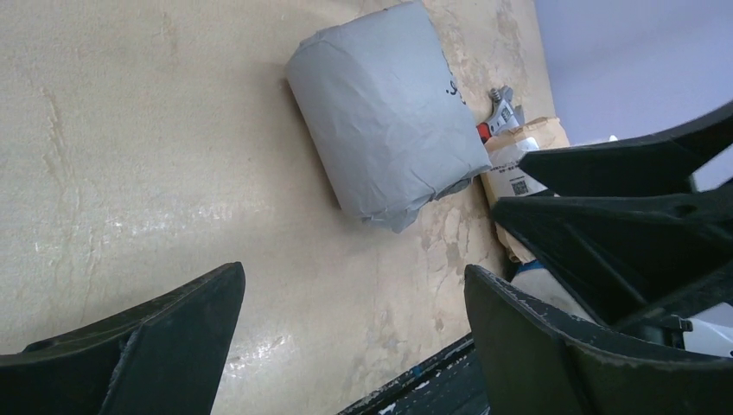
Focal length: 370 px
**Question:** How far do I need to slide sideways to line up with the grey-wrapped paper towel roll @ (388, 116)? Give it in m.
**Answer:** 0.017 metres to the right.

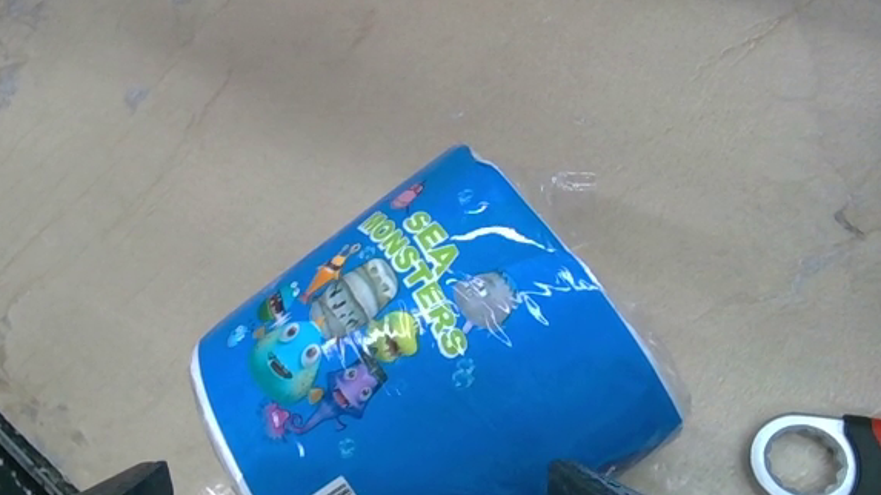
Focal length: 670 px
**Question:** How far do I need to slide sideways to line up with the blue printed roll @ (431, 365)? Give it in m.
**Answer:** 0.019 metres to the right.

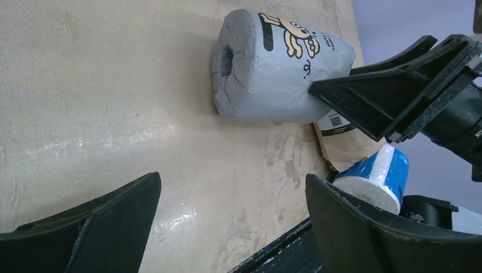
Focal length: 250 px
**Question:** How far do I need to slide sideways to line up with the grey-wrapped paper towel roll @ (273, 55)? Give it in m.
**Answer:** 0.033 metres to the right.

